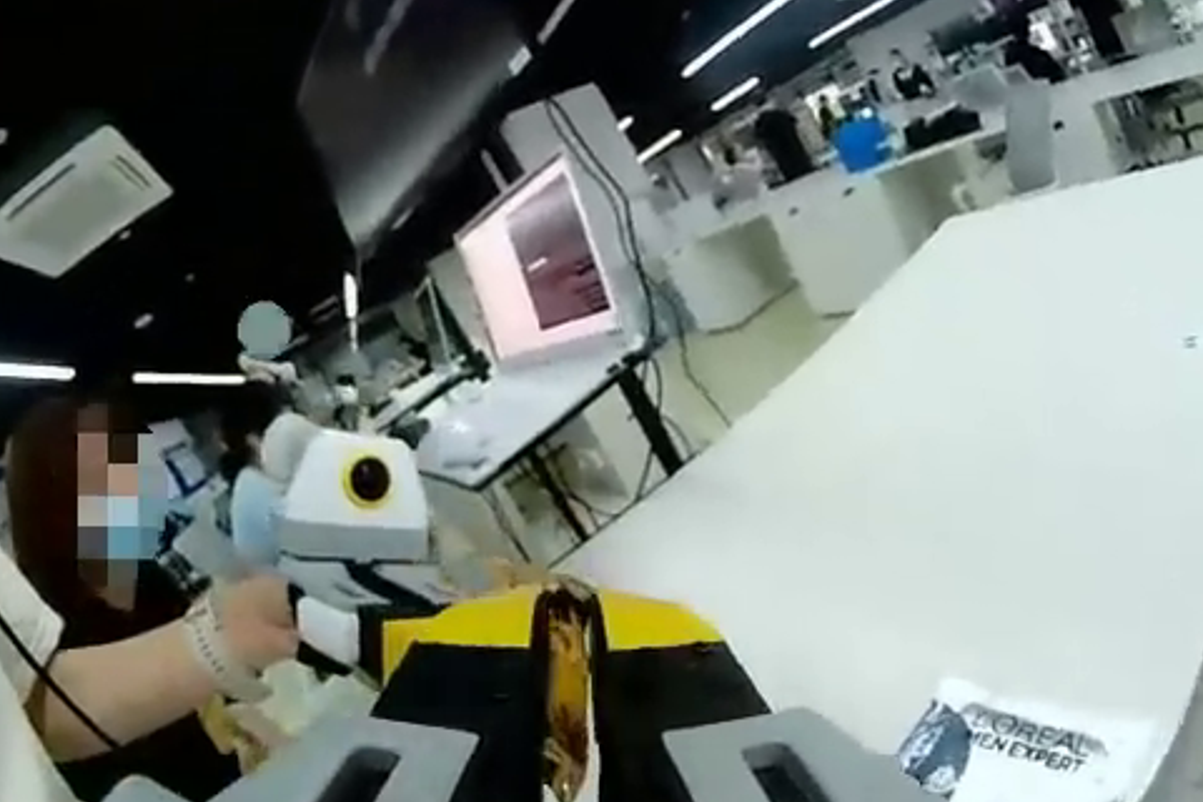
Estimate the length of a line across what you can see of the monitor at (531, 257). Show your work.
Physical span ≈ 22.9 cm
Opposite edges: (509, 191), (564, 350)
Span in pixels = √((564 − 509)² + (350 − 191)²) = 168 px
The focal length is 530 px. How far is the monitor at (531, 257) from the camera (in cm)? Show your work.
Depth = focal length × physical span / span in pixels = 530 × 22.9 / 168 = 72.2 cm
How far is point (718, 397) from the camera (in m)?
2.623
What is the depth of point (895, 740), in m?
0.161
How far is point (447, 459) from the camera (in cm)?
58.1
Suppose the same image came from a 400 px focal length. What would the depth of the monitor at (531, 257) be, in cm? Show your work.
Depth = focal length × physical span / span in pixels = 400 × 22.9 / 168 = 54.5 cm
